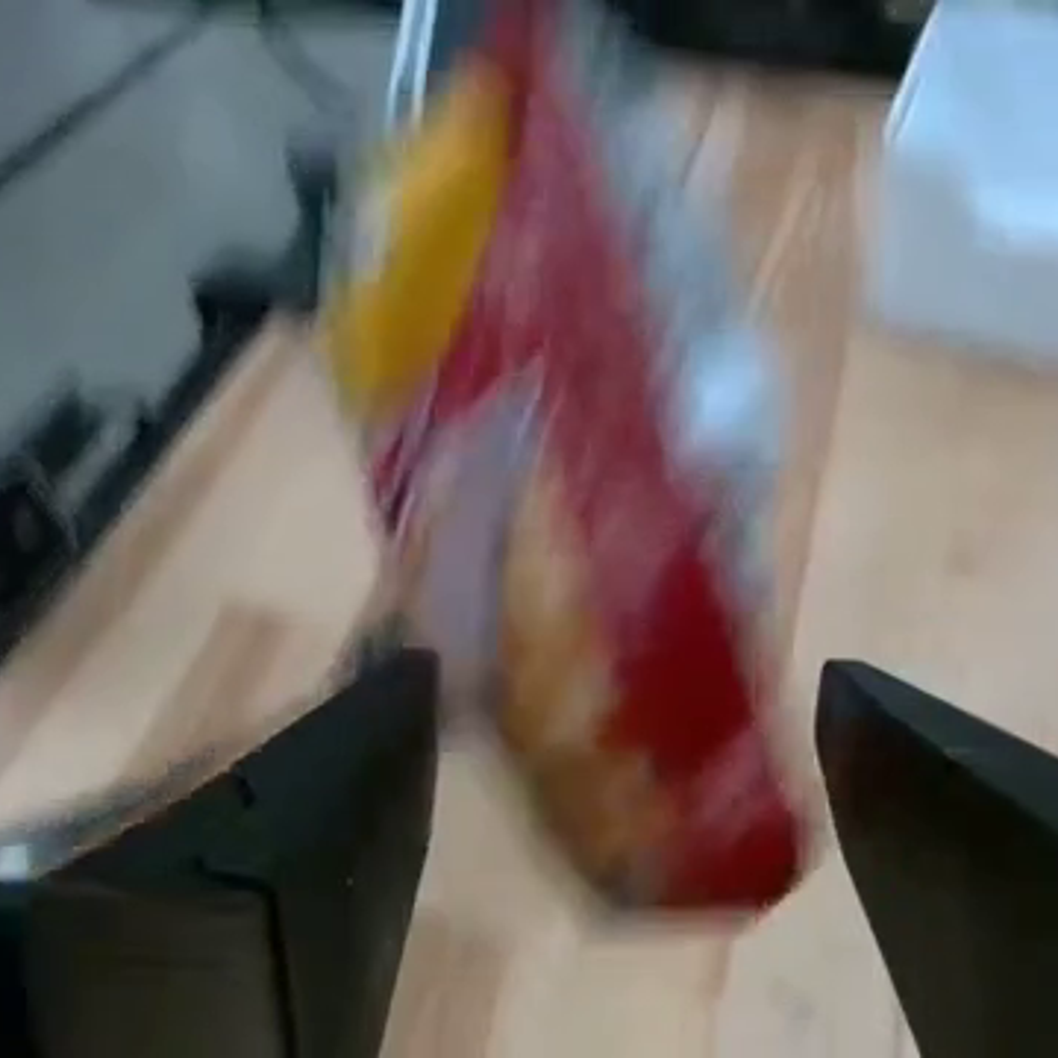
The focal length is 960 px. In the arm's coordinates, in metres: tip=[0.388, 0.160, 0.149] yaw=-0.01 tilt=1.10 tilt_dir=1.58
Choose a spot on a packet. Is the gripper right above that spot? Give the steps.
Packet: pixel (574, 504)
Going straight down, the gripper lands at: (636, 698)
Offset right in the picture: about -0.007 m
Offset up in the picture: about 0.008 m
Picture right, in the arm's axes = (cos(yaw), sin(yaw)) = (cos(-0.01), sin(-0.01)) = (1.000, -0.010)
Picture up, in the arm's axes = (-sin(yaw), cos(yaw)) = (0.010, 1.000)
Move = offset right * picture right + offset up * picture up = -0.007 * (1.000, -0.010) + 0.008 * (0.010, 1.000) = (-0.007, 0.008) m
New position = tip + move = (0.388, 0.160) + (-0.007, 0.008) = (0.381, 0.168) m
Length of the move = sqrt((-0.007)^2 + 0.008^2) = 0.011 m
Lined up (within 0.02 m)? 0.011 < 0.02, so yes
